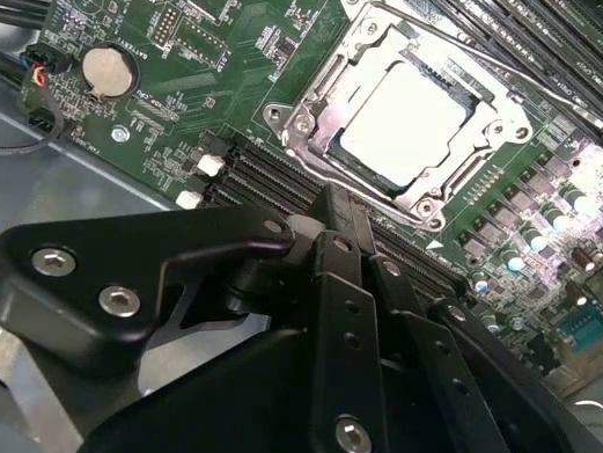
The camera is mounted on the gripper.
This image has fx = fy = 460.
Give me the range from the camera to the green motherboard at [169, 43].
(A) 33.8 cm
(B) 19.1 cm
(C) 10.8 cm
(B)
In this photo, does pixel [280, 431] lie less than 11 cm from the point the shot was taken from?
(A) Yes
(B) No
(A)
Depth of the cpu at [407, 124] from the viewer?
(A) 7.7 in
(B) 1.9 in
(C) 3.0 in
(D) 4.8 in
(A)
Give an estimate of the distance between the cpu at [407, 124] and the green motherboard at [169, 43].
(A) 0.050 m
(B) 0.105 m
(B)
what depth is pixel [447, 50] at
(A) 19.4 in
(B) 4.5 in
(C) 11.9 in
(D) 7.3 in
(D)
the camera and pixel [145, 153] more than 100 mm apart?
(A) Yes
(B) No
(A)
